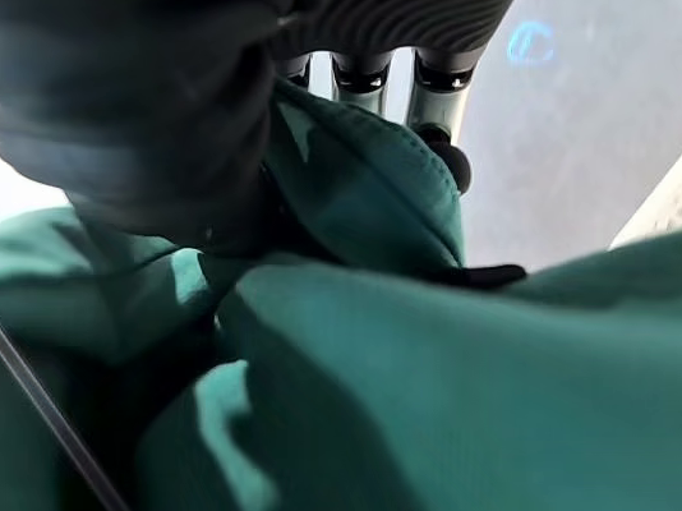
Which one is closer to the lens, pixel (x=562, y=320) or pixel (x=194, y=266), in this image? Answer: pixel (x=562, y=320)
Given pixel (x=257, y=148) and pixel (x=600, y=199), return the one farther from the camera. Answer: pixel (x=600, y=199)
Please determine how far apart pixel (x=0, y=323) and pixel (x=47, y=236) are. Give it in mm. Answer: 20
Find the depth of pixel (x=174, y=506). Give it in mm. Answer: 59
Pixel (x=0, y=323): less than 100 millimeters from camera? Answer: yes
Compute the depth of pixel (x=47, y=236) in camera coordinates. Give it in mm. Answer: 82
